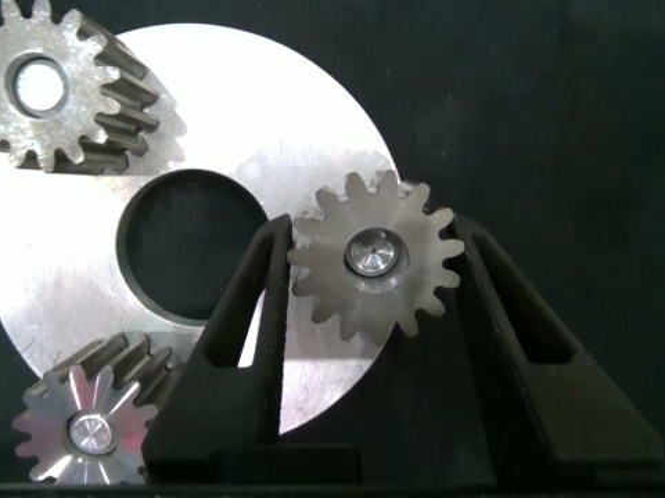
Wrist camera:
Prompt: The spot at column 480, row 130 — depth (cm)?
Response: 14.7

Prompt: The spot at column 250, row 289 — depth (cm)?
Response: 9.8

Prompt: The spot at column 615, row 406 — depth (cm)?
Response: 7.0

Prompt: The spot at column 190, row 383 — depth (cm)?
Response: 7.3

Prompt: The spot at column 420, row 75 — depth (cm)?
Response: 14.4

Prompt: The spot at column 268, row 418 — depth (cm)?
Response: 7.2

